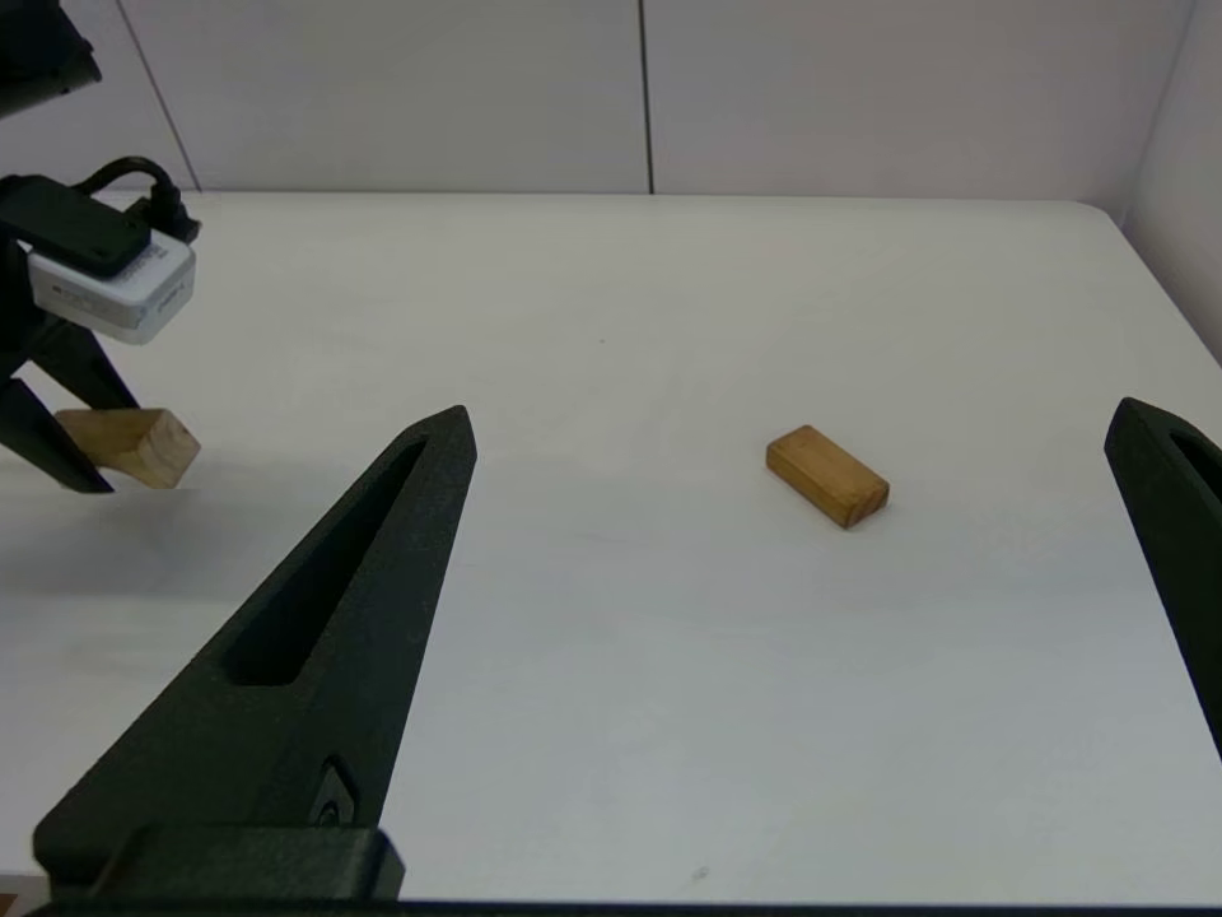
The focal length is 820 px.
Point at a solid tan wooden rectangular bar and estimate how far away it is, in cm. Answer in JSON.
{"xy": [848, 492], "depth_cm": 38.5}
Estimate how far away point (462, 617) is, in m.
0.35
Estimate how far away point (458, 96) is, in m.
0.62
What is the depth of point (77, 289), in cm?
28.0
